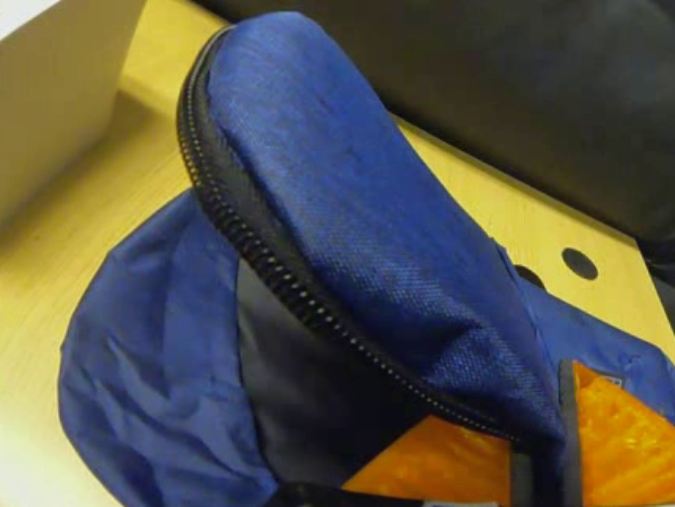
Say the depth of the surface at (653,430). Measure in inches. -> 3.7 inches
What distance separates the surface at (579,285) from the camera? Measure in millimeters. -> 489 millimeters
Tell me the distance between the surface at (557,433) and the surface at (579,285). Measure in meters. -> 0.440 meters
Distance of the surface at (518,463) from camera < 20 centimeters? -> yes
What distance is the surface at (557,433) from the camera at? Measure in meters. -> 0.100 meters
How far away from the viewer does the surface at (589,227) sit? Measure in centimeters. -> 57.5 centimeters
